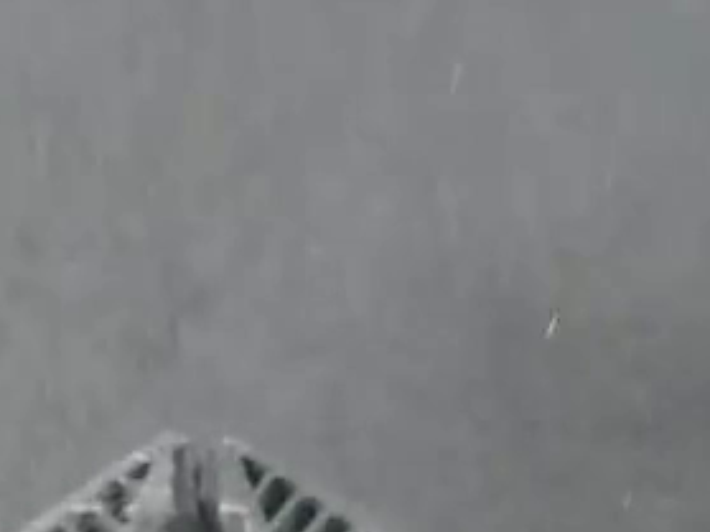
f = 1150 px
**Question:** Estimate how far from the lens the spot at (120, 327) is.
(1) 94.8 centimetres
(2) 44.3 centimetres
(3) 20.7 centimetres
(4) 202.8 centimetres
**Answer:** 3

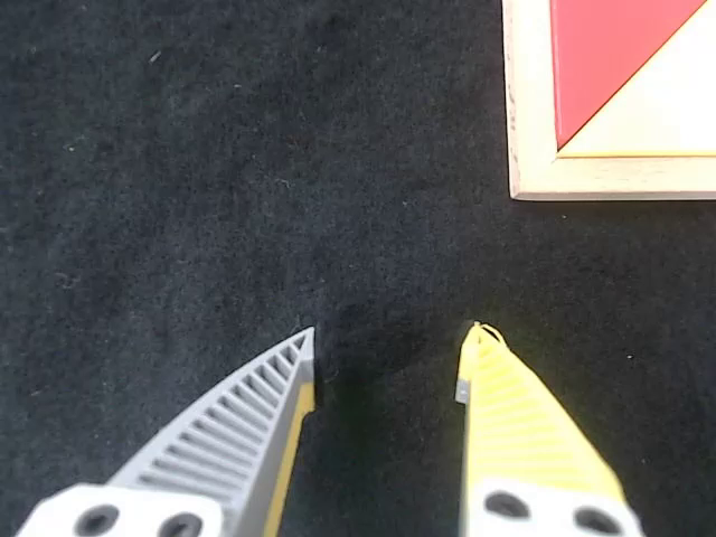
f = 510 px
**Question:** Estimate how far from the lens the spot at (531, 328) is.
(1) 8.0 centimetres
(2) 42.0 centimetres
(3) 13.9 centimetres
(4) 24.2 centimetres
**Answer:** 3

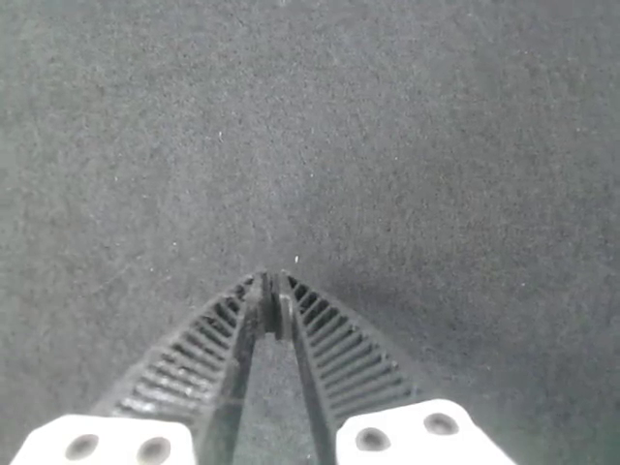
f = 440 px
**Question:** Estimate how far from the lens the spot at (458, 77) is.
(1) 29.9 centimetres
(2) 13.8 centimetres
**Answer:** 2

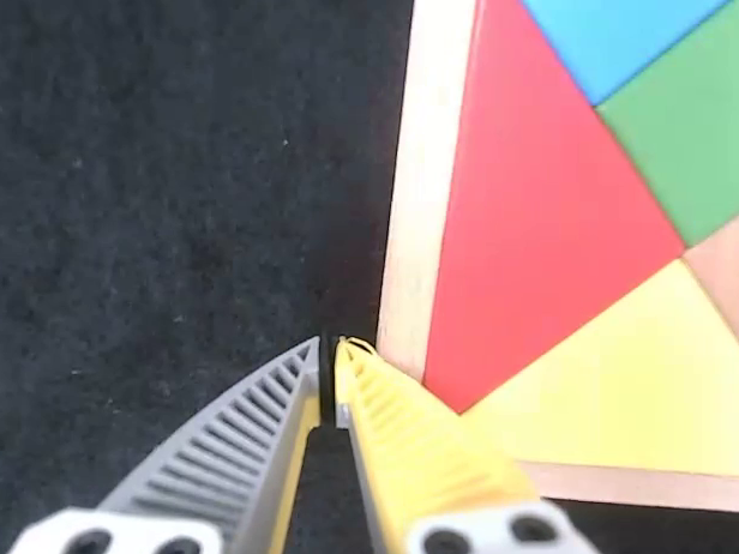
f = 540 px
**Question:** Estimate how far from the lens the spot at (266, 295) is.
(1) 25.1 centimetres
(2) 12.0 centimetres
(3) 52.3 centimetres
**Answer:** 2

